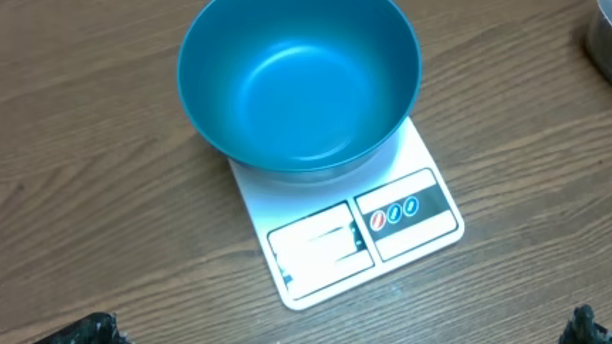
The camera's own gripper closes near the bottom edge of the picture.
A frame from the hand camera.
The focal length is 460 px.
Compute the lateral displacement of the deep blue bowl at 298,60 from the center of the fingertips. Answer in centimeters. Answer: It comes to 4.1 cm left.
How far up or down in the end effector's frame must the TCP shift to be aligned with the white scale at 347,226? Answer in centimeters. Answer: It's 11.9 cm down in the gripper's frame.
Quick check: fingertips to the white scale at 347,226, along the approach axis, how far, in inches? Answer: About 9.2 in, forward only.
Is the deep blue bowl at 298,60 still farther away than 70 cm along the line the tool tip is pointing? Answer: no
